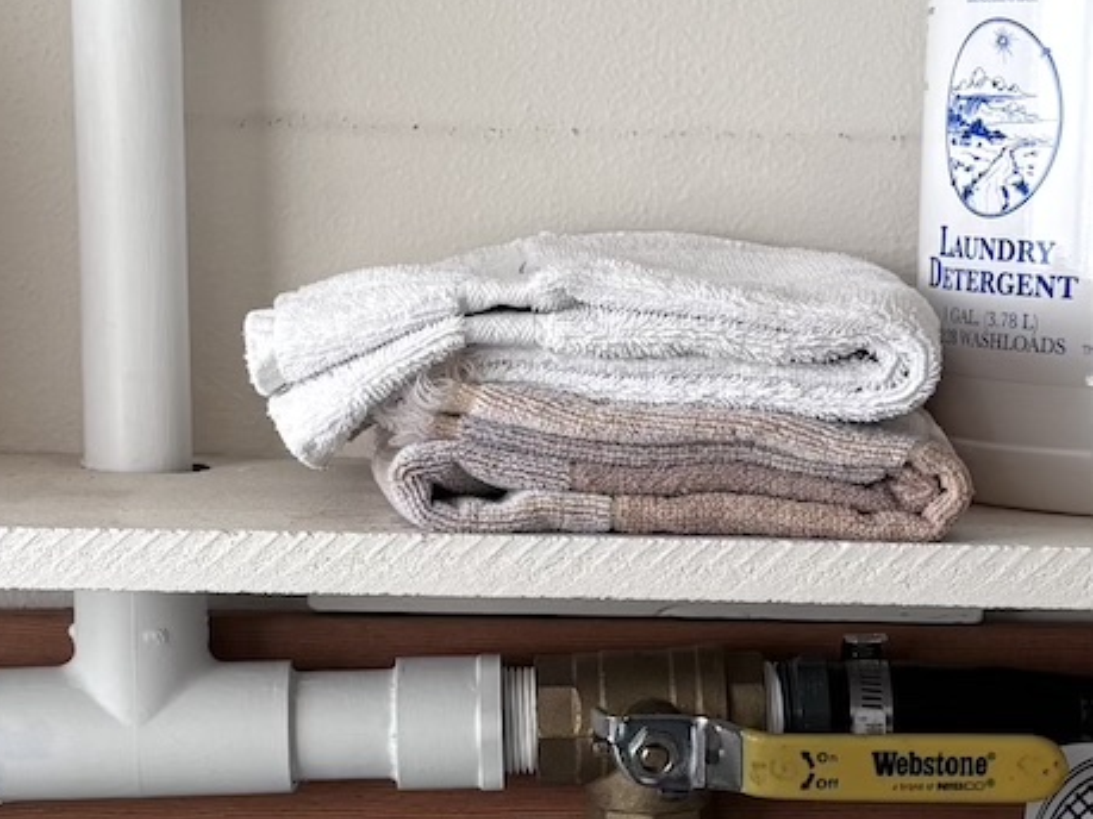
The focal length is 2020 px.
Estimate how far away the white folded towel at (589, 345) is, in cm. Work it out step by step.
Edges: (244, 367), (931, 314)
Real span ≈ 25.8 cm
Apparent span = sqrt((931 - 244)^2 + (367 - 314)^2) = 689 px
Depth = focal length * real span / apparent span = 2020 * 25.8 / 689 = 75.6 cm
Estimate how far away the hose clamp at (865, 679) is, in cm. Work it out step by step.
Edges: (865, 634), (873, 736)
Real span ≈ 4.3 cm
Apparent span = sqrt((873 - 865)^2 + (736 - 634)^2) = 102 px
Depth = focal length * real span / apparent span = 2020 * 4.3 / 102 = 85.2 cm
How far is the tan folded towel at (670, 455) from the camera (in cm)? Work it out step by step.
Edges: (373, 455), (967, 470)
Real span ≈ 21.8 cm
Apparent span = sqrt((967 - 373)^2 + (470 - 455)^2) = 594 px
Depth = focal length * real span / apparent span = 2020 * 21.8 / 594 = 74.1 cm
